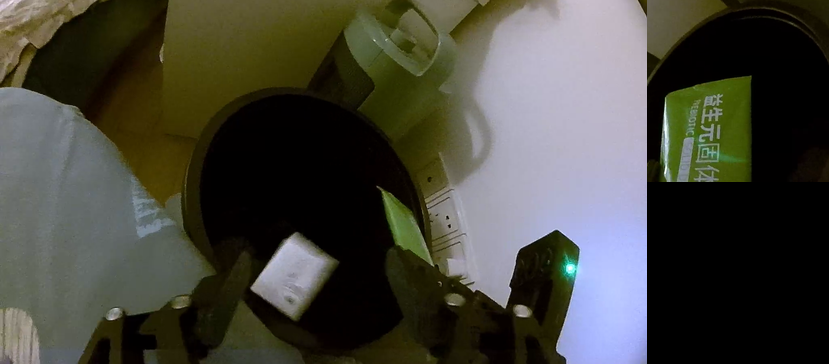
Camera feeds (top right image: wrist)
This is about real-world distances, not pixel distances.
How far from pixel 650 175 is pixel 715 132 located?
0.04m

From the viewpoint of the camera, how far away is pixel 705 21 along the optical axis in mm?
269

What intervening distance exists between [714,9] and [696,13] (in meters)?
0.05

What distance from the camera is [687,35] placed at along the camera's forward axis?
0.913ft

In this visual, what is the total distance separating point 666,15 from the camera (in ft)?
1.65

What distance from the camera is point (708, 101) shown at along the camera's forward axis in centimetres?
11.8

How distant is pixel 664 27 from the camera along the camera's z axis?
0.54m

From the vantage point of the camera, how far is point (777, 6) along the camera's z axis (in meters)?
0.20

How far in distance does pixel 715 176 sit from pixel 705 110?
0.126ft

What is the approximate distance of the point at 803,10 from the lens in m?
0.18

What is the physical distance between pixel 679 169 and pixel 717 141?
0.02 m

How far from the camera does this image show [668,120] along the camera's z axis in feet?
0.38

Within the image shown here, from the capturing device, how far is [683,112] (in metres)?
0.12

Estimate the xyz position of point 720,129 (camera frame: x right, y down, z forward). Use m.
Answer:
(-0.009, 0.020, 0.105)

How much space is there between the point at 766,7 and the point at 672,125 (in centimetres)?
16.1

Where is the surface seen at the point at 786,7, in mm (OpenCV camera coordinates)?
(52, -85, 197)

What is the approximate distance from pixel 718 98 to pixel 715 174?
0.144ft

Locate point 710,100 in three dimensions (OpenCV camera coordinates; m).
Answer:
(-0.015, 0.005, 0.119)
